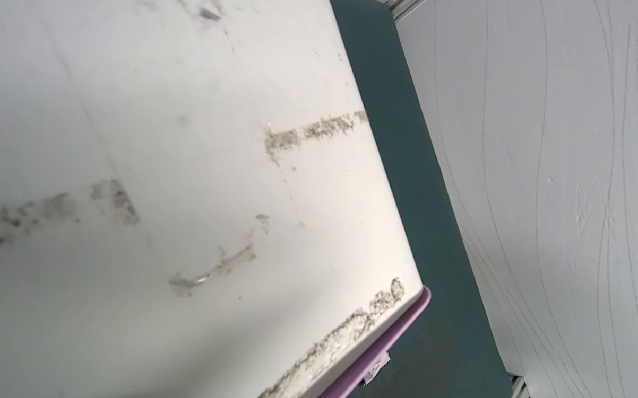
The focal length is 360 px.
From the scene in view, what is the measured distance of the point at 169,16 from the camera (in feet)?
0.388

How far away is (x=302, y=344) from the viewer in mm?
114

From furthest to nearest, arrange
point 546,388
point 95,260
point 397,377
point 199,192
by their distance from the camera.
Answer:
point 546,388 > point 397,377 > point 199,192 > point 95,260

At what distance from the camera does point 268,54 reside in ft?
0.464

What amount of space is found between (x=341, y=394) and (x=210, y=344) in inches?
1.94

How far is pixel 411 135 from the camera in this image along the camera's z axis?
61.1 cm

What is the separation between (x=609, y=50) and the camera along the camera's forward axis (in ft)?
1.628

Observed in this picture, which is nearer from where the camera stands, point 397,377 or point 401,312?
point 401,312

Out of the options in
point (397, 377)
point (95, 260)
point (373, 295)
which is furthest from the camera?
point (397, 377)

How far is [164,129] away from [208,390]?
0.226ft

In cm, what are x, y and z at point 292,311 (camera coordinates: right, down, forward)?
(-0.9, 3.5, 11.6)

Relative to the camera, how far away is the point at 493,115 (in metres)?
0.615

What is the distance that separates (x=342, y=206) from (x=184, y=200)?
6.2 centimetres

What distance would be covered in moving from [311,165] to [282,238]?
3.2cm

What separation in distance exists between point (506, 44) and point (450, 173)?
0.217 m

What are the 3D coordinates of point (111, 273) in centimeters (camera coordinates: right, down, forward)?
(-5.0, 1.7, 8.8)

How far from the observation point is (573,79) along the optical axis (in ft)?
1.738

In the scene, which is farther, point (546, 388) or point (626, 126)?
point (546, 388)

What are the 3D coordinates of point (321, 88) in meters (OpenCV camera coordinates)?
(0.002, -0.043, 0.155)

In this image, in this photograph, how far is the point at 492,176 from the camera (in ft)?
2.064

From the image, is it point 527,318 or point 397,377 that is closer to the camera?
point 397,377

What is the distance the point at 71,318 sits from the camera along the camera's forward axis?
0.266ft

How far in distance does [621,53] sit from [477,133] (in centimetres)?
21.7
